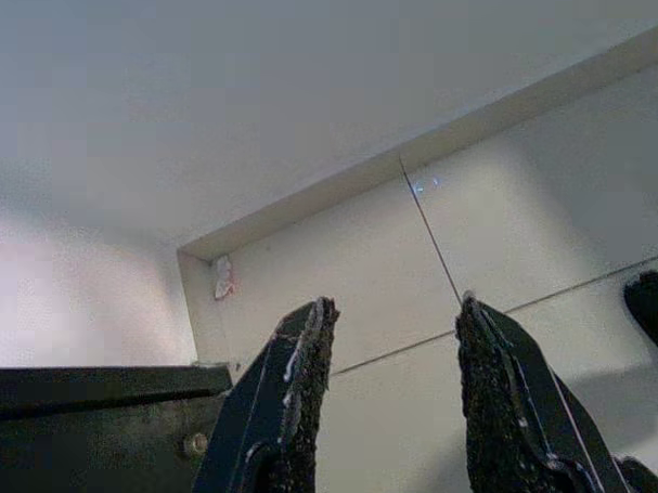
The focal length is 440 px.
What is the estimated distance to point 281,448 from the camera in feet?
0.228

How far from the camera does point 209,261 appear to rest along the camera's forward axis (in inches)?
34.23

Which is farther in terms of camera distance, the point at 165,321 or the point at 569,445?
the point at 165,321

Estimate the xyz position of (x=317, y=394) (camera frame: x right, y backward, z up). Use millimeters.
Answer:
(-3, -97, -32)

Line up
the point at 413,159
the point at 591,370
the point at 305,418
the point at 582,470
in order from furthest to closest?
the point at 413,159
the point at 591,370
the point at 305,418
the point at 582,470

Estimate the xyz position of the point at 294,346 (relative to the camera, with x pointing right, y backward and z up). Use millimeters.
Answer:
(-7, -89, -20)

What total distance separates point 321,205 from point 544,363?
0.731 m

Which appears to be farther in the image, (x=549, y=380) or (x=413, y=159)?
(x=413, y=159)

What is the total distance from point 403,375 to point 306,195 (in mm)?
335

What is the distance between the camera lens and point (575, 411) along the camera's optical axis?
0.073 m

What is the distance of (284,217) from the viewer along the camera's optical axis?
80.4cm

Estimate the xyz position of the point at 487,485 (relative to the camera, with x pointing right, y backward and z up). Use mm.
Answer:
(30, -85, -46)

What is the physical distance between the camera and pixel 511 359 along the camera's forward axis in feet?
0.269

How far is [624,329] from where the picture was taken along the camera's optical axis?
2.005 feet

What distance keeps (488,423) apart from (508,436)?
1.2cm

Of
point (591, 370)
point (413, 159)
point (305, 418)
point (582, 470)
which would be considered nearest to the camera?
point (582, 470)

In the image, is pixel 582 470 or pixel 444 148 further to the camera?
pixel 444 148

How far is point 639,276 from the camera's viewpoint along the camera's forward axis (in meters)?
0.623

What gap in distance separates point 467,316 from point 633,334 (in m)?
0.642

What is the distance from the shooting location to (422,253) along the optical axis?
739 mm

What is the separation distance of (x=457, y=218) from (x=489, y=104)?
0.607 ft

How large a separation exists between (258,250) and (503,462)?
2.601ft

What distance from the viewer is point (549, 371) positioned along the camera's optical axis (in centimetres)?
7.9
